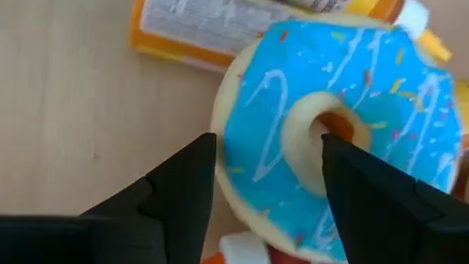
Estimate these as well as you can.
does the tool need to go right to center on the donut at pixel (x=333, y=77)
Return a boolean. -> True
